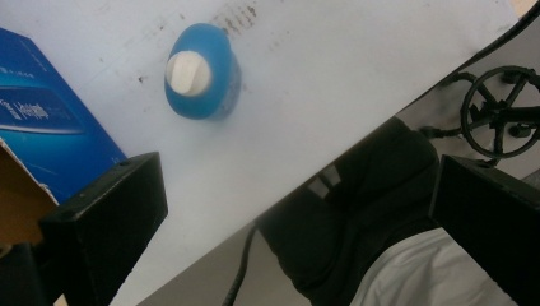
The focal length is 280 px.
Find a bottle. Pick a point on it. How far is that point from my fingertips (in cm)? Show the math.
Where the fingertips would meet: at (293, 171), depth: about 11.4 cm
Bottle: at (203, 73), depth: about 20.6 cm
Ahead = object depth - fingertip depth = 20.6 - 11.4 = 9.2 cm
Right of the fingertips: about -6.0 cm
Down from the fingertips: about -6.7 cm
Distance = sqrt(ahead^2 + right^2 + down^2) = sqrt(9.2^2 + (-6.0)^2 + (-6.7)^2) = 12.9 cm
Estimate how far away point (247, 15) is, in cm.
38.0
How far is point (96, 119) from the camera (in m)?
0.39
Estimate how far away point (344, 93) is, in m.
0.40
